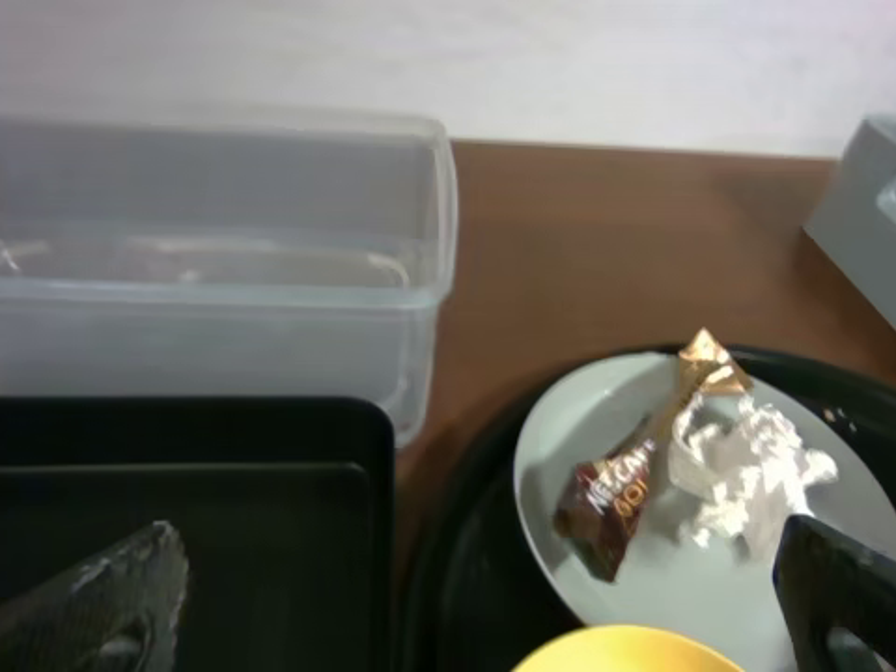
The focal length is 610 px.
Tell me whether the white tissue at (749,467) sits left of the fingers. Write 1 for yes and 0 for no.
0
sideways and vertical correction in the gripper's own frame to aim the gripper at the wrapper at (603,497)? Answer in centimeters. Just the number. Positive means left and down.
-5.3, 11.0
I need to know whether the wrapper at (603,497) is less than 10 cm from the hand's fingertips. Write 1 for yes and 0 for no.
0
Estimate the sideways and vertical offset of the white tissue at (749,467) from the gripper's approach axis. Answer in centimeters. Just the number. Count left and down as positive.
-12.1, 10.3
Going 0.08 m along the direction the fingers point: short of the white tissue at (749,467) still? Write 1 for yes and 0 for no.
1
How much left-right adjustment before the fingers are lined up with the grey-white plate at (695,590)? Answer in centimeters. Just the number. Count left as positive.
-9.5
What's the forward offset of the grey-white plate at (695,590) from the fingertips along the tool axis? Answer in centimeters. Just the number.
12.3
